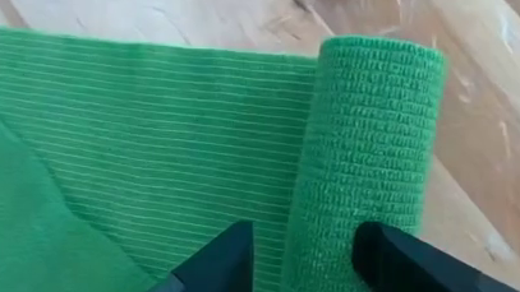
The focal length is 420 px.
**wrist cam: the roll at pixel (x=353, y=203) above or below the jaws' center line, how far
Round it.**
1 centimetre up

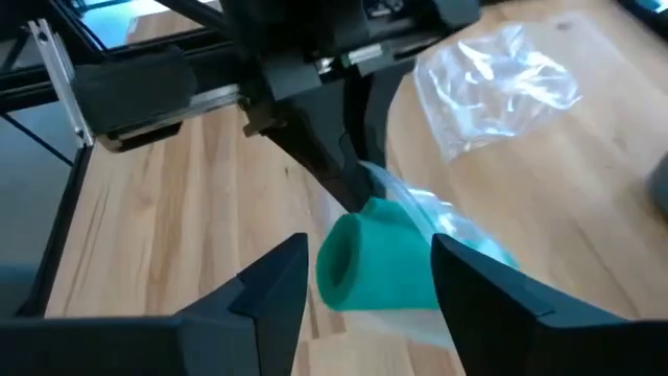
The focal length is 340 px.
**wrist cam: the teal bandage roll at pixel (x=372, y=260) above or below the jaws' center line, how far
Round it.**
2 centimetres down

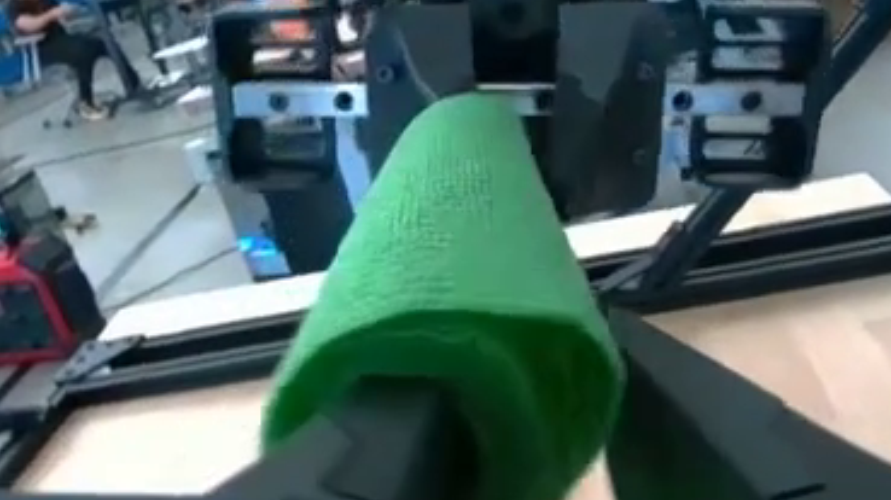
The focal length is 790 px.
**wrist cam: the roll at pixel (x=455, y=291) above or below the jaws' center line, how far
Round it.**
2 centimetres up

